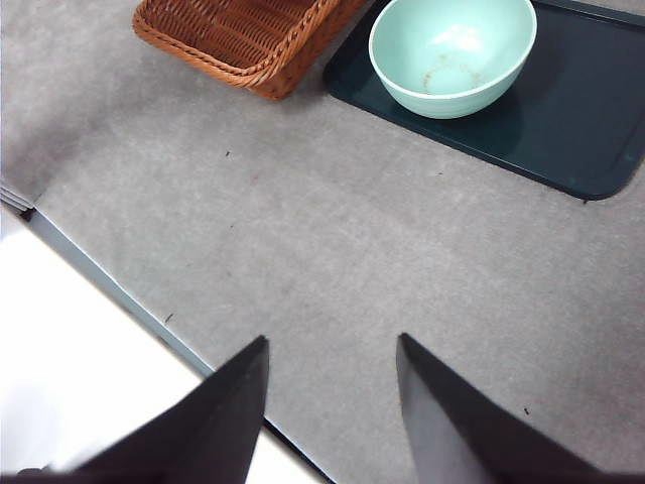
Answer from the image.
the spot at pixel (x=252, y=89) camera depth: 16.4 inches
closer to camera (the spot at pixel (x=348, y=359) vs the spot at pixel (x=458, y=38)): The spot at pixel (x=348, y=359)
range to the tray located at (x=573, y=111): 13.7 inches
the bowl located at (x=453, y=55) z distance from camera: 15.3 inches
measured depth of the spot at pixel (x=432, y=245): 13.4 inches
the bowl located at (x=453, y=55) to the tray located at (x=573, y=111) dist: 4.3 inches
nearer of the spot at pixel (x=558, y=435) and the spot at pixel (x=197, y=290): The spot at pixel (x=558, y=435)
